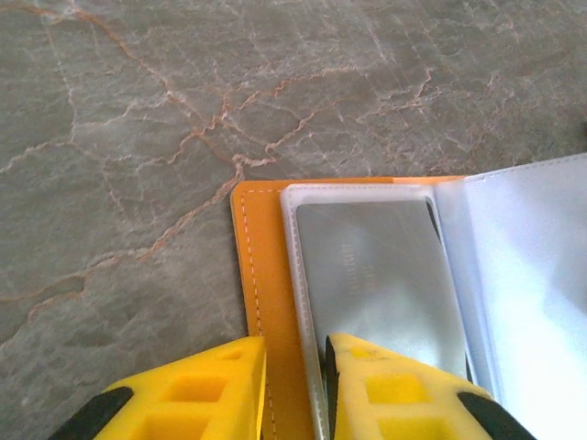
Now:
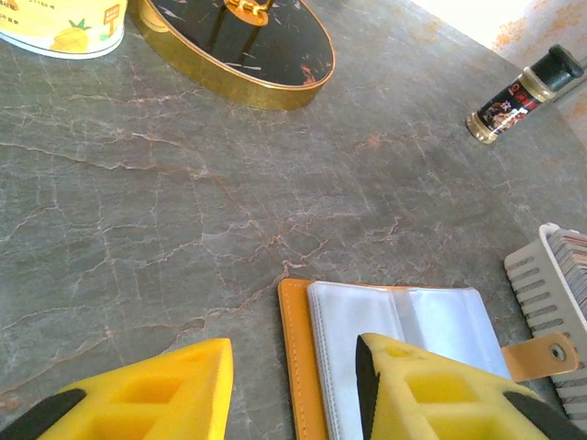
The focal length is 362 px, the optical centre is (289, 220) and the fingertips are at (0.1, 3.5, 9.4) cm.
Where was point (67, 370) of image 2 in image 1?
out of view
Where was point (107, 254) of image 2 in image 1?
out of view
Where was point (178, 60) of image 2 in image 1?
out of view
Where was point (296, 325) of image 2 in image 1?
[261, 260]
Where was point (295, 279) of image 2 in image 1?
[259, 181]
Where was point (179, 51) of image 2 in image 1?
out of view
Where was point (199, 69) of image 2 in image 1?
out of view
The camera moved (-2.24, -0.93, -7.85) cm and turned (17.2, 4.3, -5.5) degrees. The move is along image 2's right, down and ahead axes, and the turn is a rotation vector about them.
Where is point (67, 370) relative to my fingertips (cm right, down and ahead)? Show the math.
In image 1: out of view, so can't triangulate
Estimated depth ≈ 12.3 cm
Right of the camera = (x − centre x) × depth / focal length = (67 − 289) × 12.3 / 362 = -7.5 cm
Down from the camera = (y − centre y) × depth / focal length = (370 − 220) × 12.3 / 362 = 5.1 cm
From the fingertips = (right, down, depth) − fingertips = (-7.5, 5.1, 12.3) − (0.1, 3.5, 9.4) = (-7.6, 1.6, 2.9) cm
Would closing now pinch that exact spot? no
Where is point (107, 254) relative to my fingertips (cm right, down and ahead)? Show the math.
In image 1: out of view, so can't triangulate
Estimated depth ≈ 14.9 cm
Right of the camera = (x − centre x) × depth / focal length = (107 − 289) × 14.9 / 362 = -7.5 cm
Down from the camera = (y − centre y) × depth / focal length = (254 − 220) × 14.9 / 362 = 1.4 cm
From the fingertips = (right, down, depth) − fingertips = (-7.5, 1.4, 14.9) − (0.1, 3.5, 9.4) = (-7.6, -2.1, 5.5) cm
Would closing now pinch that exact spot? no
